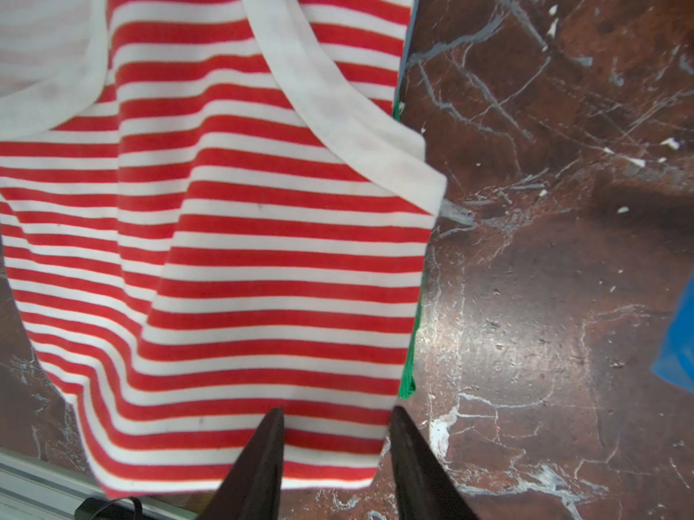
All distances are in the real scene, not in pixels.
As the crow flies, the point at 417,408 to the point at 42,277 is 7.6in.
Comparing the point at 77,369 and the point at 679,26, the more distant object is the point at 77,369.
Depth comparison of the point at 425,70 and the point at 322,59: the farther is the point at 425,70.
The additional distance from the camera to the point at 417,408, beyond the point at 655,98, is 1.9in.
From where the picture was taken, the point at 42,277 is about 5.0in away.
